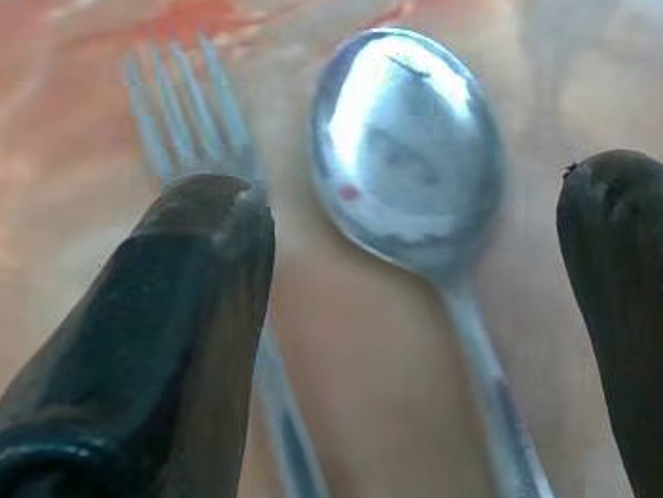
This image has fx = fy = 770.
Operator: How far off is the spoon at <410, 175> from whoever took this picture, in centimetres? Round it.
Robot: 15 cm or so.
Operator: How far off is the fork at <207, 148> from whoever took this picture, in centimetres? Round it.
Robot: 18 cm or so.
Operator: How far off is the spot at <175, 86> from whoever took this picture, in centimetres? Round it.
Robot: 20 cm or so.
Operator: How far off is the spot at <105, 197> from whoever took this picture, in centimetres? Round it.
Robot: 18 cm or so.
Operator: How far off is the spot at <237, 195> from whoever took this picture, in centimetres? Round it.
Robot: 9 cm or so.
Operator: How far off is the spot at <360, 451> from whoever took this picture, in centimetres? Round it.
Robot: 12 cm or so.
